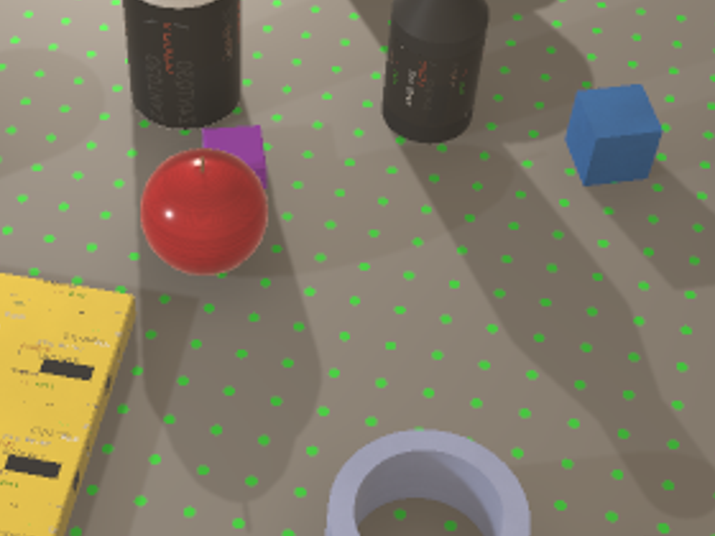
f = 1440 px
(1) Tell me how far into the scene pixel [141, 88] sits, measured from the camera.
Solution: 36.9 in
(2) I'd like the distance from the camera to pixel [632, 373].
Solution: 33.5 in
(3) Estimate depth: pixel [397, 348].
Solution: 33.6 in
(4) How far does the camera sit from pixel [11, 284]?
Solution: 33.2 in
(5) what is distance of pixel [506, 243] to the camera
Solution: 35.8 in
(6) Give the depth of pixel [34, 90] relative to the camera.
Solution: 38.4 in
(7) the depth at pixel [251, 251]?
Solution: 33.8 in
